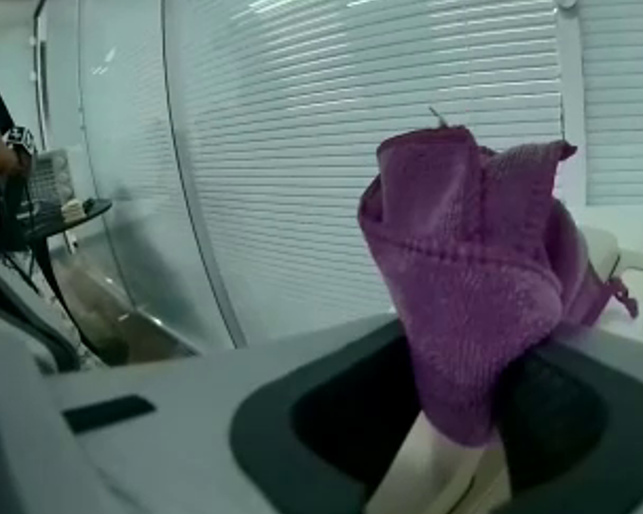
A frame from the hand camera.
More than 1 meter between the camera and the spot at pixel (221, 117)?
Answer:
no
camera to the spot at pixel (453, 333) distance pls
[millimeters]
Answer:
Approximately 88 millimeters.
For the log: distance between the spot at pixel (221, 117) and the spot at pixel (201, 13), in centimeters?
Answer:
About 28.8 centimeters, straight-line.
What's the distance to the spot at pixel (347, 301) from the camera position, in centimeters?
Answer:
Somewhere near 84.1 centimeters.
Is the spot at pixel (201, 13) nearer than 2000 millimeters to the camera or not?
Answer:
yes
